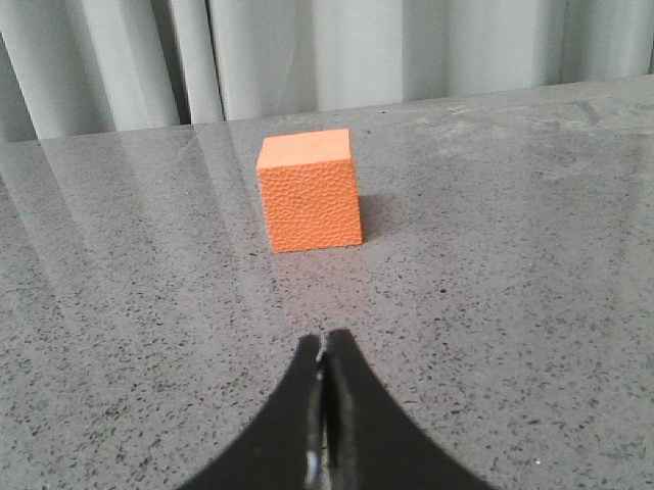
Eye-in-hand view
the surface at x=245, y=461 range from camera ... 7cm.
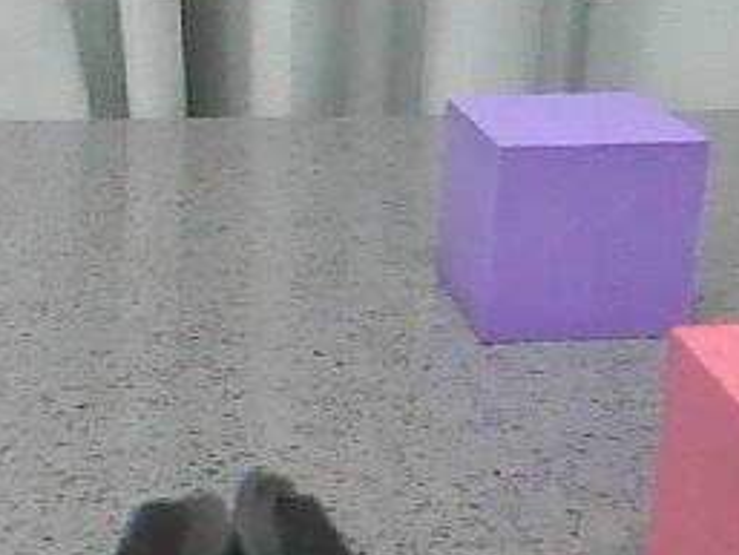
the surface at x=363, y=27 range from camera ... 69cm.
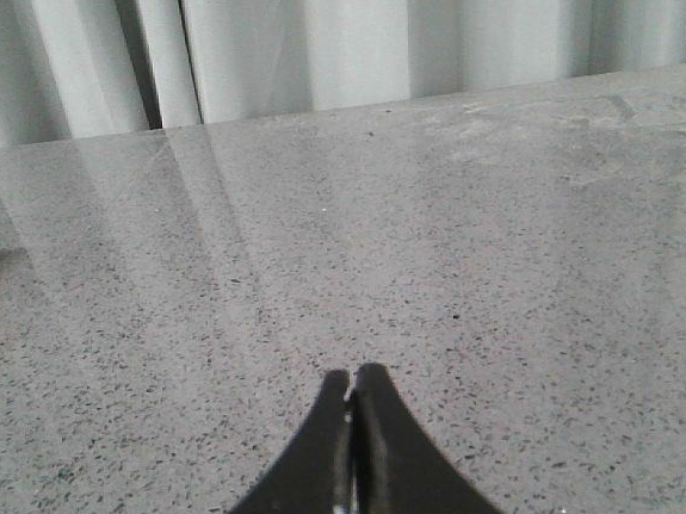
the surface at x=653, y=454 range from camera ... 19cm.
